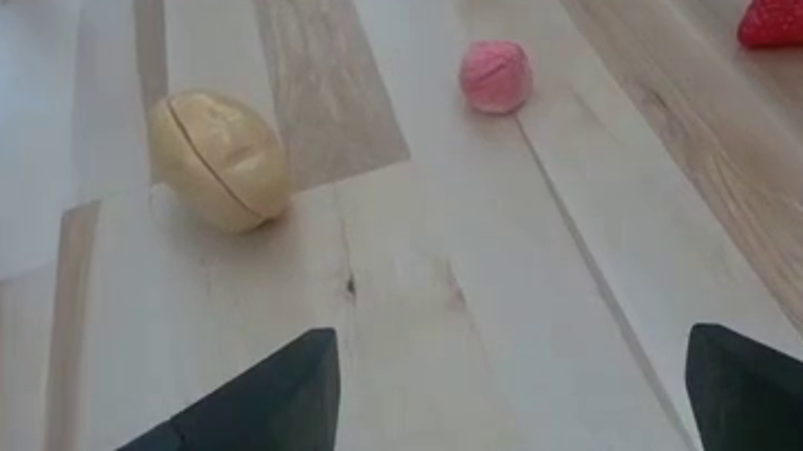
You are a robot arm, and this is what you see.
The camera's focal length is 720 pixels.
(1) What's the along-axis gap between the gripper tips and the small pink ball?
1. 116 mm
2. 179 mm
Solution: 2
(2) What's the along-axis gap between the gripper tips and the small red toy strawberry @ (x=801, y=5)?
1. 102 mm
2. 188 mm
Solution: 2
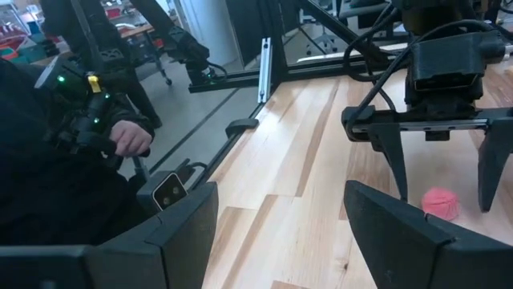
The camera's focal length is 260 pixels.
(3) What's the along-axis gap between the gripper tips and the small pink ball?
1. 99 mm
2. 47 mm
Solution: 1
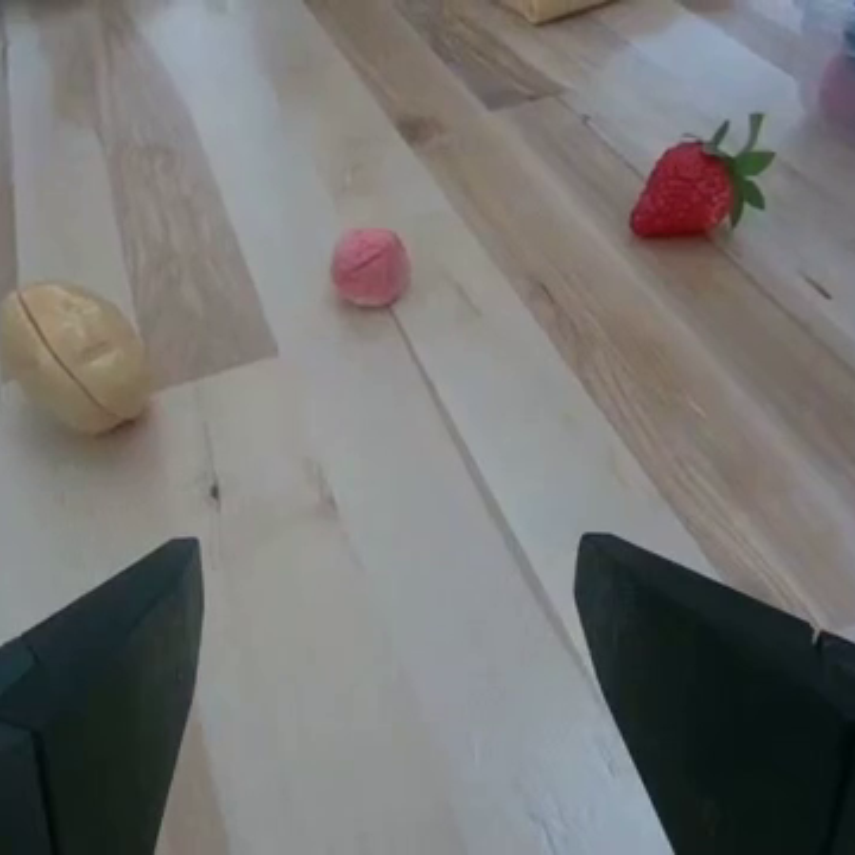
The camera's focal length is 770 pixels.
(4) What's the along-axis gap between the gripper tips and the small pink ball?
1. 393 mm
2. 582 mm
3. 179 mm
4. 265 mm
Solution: 3
